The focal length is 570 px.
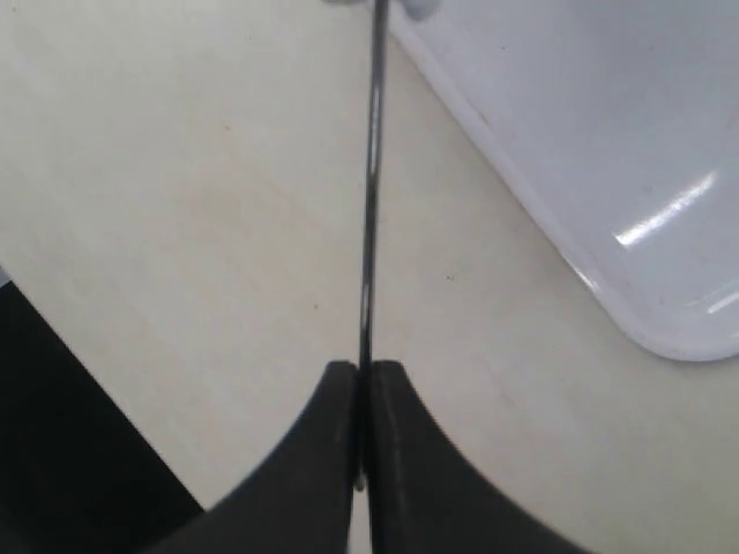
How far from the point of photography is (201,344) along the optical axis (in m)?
0.265

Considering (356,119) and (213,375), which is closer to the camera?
(356,119)

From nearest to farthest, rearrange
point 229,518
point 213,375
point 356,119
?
point 229,518, point 356,119, point 213,375

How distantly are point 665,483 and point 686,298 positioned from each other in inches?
3.01

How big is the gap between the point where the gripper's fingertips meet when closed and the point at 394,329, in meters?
0.125

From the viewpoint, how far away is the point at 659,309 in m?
0.218

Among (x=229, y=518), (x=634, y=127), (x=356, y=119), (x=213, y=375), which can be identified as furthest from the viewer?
(x=213, y=375)

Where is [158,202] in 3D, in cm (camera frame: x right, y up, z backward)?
(-9.4, 2.3, -25.8)

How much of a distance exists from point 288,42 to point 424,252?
0.338ft

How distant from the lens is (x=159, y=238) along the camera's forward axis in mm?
261

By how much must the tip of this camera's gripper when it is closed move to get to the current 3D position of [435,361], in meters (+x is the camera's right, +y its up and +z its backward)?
(0.030, -0.015, -0.123)

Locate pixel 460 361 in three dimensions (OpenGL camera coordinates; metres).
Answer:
(0.039, -0.046, -0.241)

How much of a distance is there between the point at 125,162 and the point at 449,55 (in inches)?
5.91

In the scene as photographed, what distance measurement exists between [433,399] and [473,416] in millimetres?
18

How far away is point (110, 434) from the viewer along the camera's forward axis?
0.944ft

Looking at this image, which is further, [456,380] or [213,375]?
[213,375]

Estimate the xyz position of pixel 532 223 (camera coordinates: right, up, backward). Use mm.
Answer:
(66, 12, -225)

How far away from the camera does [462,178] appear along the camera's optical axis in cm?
22.9

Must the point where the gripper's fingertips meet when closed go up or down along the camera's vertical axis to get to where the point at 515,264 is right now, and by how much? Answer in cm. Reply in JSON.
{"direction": "up", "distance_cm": 2.7}

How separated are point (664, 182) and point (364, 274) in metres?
0.120

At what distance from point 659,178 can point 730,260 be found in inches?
1.55

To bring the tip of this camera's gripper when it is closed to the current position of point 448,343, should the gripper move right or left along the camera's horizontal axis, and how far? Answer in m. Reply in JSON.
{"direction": "right", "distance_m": 0.035}

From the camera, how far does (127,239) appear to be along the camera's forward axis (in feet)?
0.868

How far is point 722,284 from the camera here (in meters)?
0.213

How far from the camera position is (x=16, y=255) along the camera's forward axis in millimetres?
278

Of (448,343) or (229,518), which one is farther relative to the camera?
(448,343)

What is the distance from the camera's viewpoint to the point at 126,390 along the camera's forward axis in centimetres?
27.7
